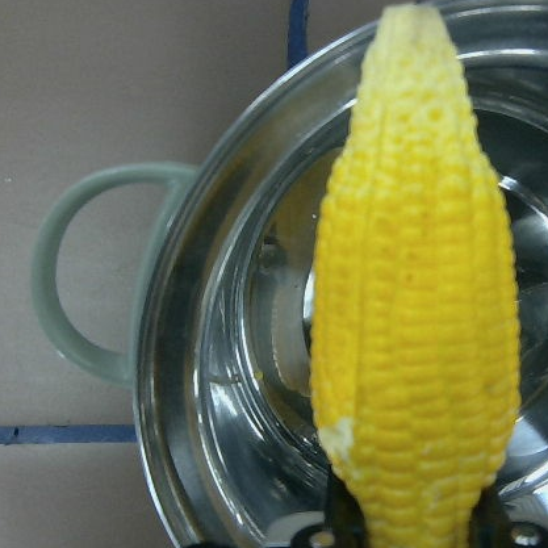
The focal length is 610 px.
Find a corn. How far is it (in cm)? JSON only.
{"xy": [415, 331], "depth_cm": 11.9}
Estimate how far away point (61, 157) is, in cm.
29.3
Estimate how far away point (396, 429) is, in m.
0.121
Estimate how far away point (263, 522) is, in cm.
21.2
